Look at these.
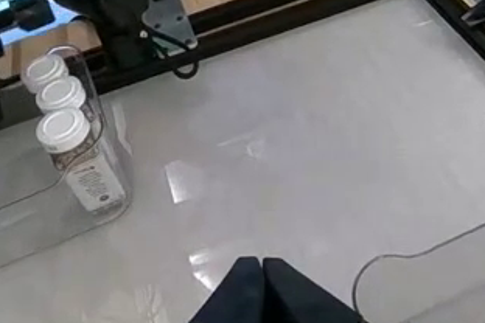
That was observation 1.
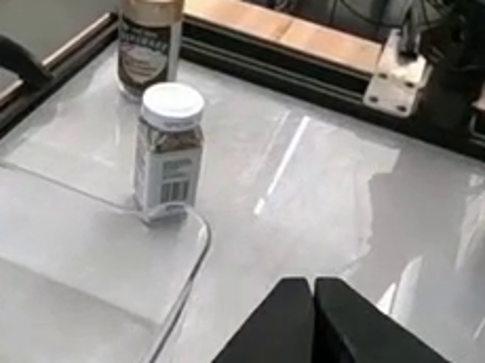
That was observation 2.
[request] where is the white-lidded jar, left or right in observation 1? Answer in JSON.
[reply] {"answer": "left"}
